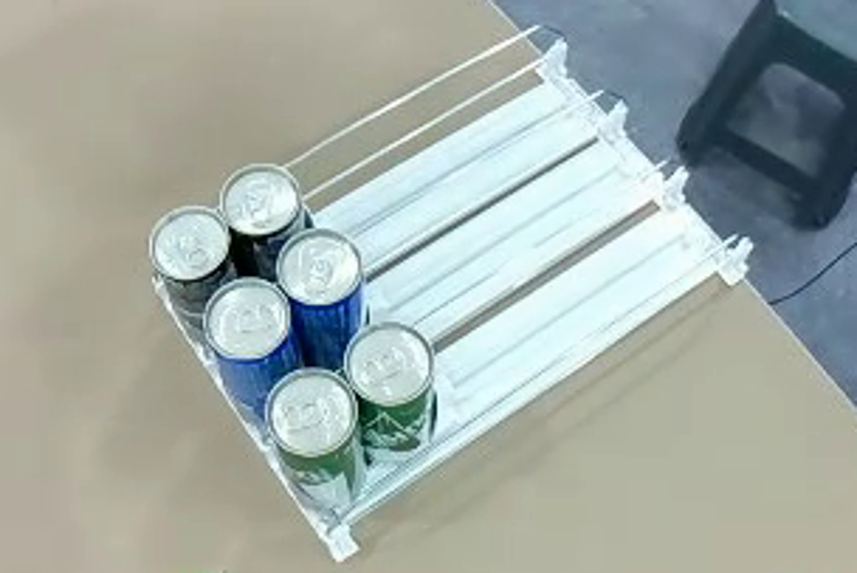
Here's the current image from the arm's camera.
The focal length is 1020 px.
Which of the green can at <387, 357> or the grey stool at <838, 18> could a straight wire from the camera reach using the shorter length? Answer: The green can.
Suppose the grey stool at <838, 18> and the green can at <387, 357> traded containers that were each made to measure. Which would end up with spare room, the green can at <387, 357> or the grey stool at <838, 18>? Answer: The green can.
A crop window is centered on the green can at <387, 357>. To re-center it on the grey stool at <838, 18>, which way should it slide, right or left? Answer: Right.
In a top-to-bottom list of what's in the photo, would the blue aluminium can at <317, 263> be placed after the grey stool at <838, 18>? Answer: Yes.
If the image were flipped top-to-bottom, would the blue aluminium can at <317, 263> lie to the left or right of the grey stool at <838, 18>? Answer: Left.
When sorting by increasing size, is it an error if the green can at <387, 357> comes later than the grey stool at <838, 18>? Answer: Yes.
